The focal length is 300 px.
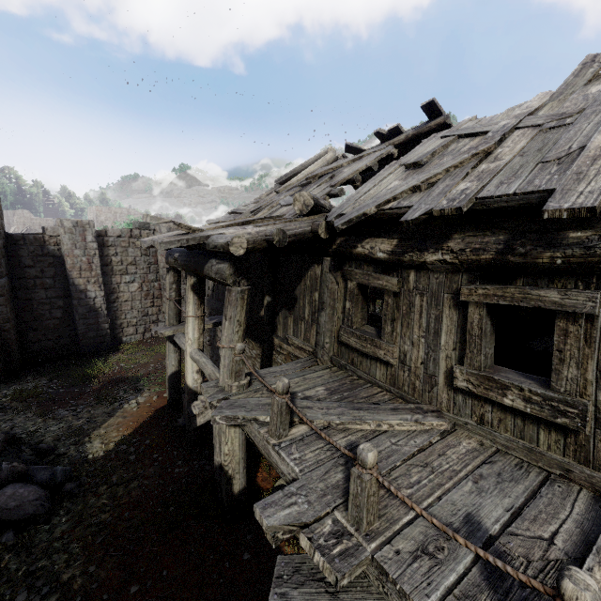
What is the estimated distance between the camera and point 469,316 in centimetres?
400

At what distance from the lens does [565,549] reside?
2.57 metres

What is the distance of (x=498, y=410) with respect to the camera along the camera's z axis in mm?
3844

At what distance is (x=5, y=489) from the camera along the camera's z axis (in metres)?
5.74

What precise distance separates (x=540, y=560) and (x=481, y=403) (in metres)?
1.75

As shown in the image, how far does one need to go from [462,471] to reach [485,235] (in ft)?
9.41

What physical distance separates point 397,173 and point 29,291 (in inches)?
616

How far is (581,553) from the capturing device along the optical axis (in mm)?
2543

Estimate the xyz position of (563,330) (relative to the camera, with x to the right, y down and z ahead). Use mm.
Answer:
(2813, 316, 3209)

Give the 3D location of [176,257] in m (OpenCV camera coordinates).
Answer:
(-3.21, -1.10, 7.76)

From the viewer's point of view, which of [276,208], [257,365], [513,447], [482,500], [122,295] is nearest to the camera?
[482,500]

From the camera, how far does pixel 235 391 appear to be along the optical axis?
5.20 metres

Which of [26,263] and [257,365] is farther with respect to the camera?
[26,263]

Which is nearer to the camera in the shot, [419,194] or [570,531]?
[570,531]

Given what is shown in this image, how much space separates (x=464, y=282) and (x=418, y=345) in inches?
47.5

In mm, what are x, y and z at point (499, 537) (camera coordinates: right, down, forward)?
(1772, 2116, 2682)

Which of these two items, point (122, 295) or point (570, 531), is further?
point (122, 295)

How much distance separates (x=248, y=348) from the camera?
978cm

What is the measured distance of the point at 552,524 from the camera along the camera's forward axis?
278cm

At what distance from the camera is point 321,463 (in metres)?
3.58

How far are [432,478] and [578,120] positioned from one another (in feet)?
16.2

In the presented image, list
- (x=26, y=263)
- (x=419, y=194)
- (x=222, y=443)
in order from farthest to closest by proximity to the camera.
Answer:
(x=26, y=263), (x=222, y=443), (x=419, y=194)

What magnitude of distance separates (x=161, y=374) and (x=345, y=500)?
10928 millimetres
